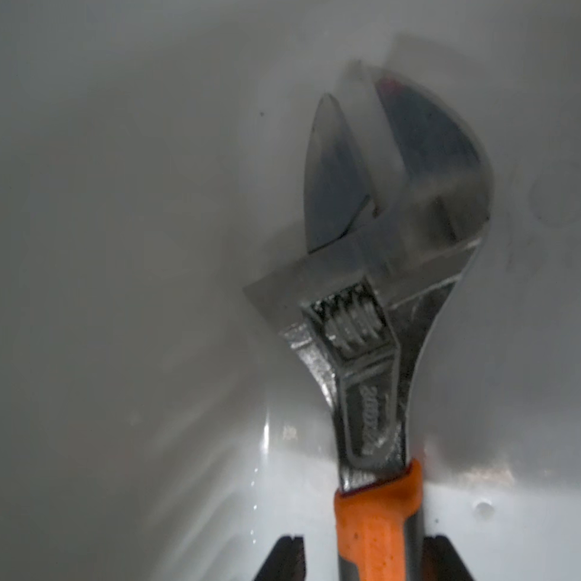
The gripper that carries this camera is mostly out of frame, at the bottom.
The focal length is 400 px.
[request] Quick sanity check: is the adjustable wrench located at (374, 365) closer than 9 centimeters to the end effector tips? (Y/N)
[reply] Y
